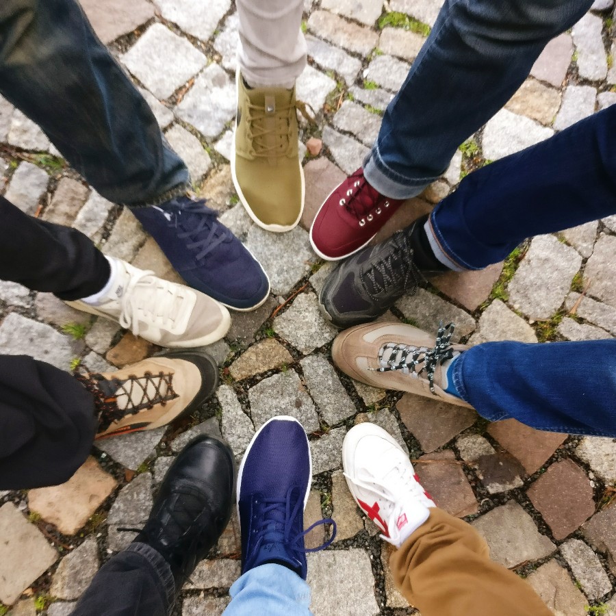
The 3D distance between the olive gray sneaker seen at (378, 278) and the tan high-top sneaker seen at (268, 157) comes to 9.4 inches.
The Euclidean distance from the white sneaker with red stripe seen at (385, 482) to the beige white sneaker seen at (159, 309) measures 15.8 inches.
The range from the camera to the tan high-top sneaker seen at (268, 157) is 31.0 inches.
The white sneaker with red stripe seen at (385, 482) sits 29.7 inches from the camera.
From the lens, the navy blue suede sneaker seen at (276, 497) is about 30.4 inches away.
